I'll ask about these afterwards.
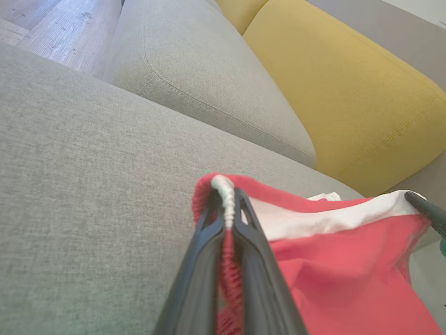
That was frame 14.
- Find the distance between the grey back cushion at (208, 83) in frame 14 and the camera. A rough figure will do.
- From the lens, the grey back cushion at (208, 83) in frame 14 is about 46 centimetres away.
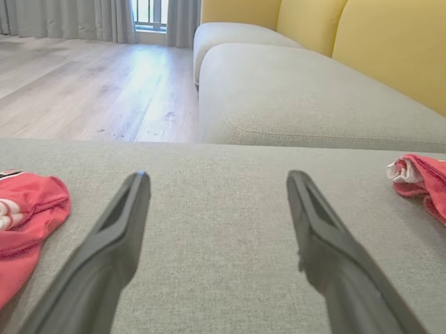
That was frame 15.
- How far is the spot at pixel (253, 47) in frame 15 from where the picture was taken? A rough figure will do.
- Along the camera's viewing axis, the spot at pixel (253, 47) in frame 15 is 139 centimetres out.
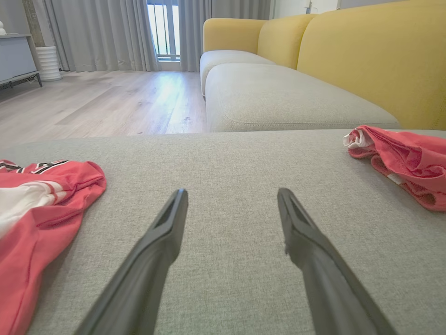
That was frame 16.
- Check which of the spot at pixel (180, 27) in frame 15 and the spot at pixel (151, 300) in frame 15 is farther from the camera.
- Looking at the spot at pixel (180, 27) in frame 15 and the spot at pixel (151, 300) in frame 15, the one further back is the spot at pixel (180, 27) in frame 15.
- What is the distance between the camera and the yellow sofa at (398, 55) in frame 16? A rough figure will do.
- Along the camera's viewing axis, the yellow sofa at (398, 55) in frame 16 is 72 centimetres out.
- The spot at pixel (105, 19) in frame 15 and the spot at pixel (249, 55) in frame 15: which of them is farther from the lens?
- Between the spot at pixel (105, 19) in frame 15 and the spot at pixel (249, 55) in frame 15, the object deeper in the scene is the spot at pixel (105, 19) in frame 15.
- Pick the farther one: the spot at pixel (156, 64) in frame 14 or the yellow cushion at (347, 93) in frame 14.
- Of the pair the spot at pixel (156, 64) in frame 14 and the yellow cushion at (347, 93) in frame 14, the one farther out is the yellow cushion at (347, 93) in frame 14.
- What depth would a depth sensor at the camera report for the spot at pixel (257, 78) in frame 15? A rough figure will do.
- Relative to the camera, the spot at pixel (257, 78) in frame 15 sits at a depth of 92 centimetres.
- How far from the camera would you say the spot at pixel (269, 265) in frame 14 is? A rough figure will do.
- The camera is separated from the spot at pixel (269, 265) in frame 14 by 6 centimetres.
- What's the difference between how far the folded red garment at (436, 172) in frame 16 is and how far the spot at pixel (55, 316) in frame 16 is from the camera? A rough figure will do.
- Compared with the spot at pixel (55, 316) in frame 16, the folded red garment at (436, 172) in frame 16 is farther from the lens by 6 centimetres.
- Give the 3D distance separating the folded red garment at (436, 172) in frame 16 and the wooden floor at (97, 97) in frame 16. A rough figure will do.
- The 3D distance between the folded red garment at (436, 172) in frame 16 and the wooden floor at (97, 97) in frame 16 comes to 242 centimetres.
